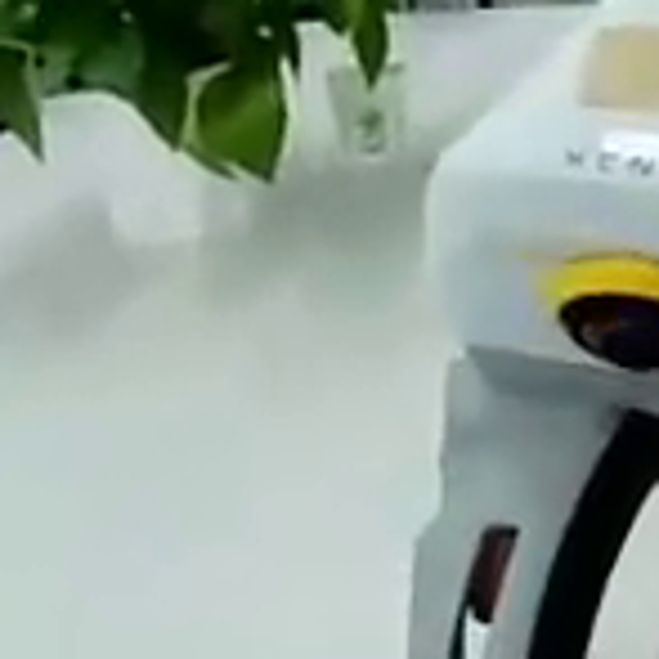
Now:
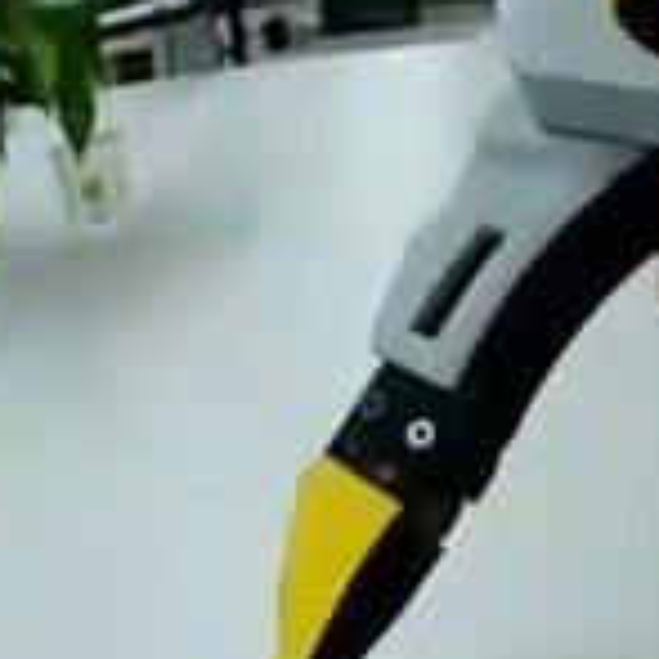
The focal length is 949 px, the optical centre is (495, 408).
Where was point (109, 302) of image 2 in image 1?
[395, 236]
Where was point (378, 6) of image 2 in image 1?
out of view
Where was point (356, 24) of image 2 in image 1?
out of view
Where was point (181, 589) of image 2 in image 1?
hidden
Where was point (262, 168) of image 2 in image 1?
hidden
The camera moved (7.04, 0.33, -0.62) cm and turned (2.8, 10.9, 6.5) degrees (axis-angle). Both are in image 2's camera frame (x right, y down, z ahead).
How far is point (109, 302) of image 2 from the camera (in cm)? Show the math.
Match in image 1: (395, 236)
Lens distortion: too large to triangulate
Depth by eye ≈ 61.3 cm
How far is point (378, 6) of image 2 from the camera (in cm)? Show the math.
Match in image 1: out of view, so can't triangulate
Depth by eye ≈ 575.9 cm
